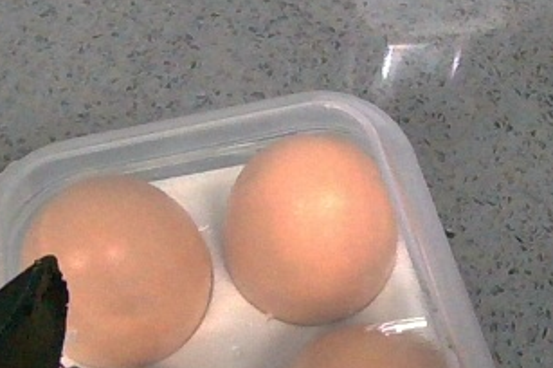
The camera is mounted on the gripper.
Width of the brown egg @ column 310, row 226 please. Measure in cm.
About 3.9 centimetres across.
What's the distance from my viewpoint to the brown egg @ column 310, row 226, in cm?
15.0 centimetres, roughly.
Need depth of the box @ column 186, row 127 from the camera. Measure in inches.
About 6.1 inches from the camera.
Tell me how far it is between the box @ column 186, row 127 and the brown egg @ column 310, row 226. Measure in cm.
Around 3.4 centimetres, point to point.
